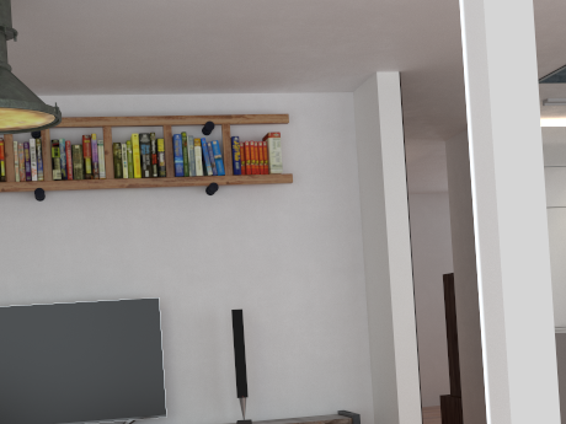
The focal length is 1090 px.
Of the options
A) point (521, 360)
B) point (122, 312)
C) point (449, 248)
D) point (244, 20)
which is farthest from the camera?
point (449, 248)

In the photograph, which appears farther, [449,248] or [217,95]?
[449,248]

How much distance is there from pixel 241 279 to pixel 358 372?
0.94m

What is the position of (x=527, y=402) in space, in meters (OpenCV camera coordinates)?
(0.40, 0.31, 1.74)

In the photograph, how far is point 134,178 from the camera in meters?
6.50

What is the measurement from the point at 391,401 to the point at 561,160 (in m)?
2.84

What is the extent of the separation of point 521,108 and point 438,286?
11.1 m

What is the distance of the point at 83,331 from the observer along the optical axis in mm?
6304

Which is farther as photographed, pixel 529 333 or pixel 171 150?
pixel 171 150

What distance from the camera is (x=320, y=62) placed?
242 inches

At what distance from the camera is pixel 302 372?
6.72 meters

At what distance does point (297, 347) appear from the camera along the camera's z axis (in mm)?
6728

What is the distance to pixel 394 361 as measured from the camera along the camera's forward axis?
20.7ft

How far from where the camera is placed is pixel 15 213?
21.3 feet

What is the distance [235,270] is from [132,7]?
2183 millimetres

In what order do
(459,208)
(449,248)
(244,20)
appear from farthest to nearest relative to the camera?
(449,248), (459,208), (244,20)

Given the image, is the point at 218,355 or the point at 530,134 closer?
the point at 530,134

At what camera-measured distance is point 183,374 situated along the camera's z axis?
6576 mm

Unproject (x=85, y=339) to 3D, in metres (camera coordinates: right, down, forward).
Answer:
(-1.13, 0.74, 6.30)

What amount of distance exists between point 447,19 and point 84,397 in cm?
292

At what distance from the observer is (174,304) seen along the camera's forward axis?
6616mm

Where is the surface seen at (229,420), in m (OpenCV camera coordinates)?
(-0.33, 1.28, 6.60)

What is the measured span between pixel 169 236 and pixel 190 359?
75 cm
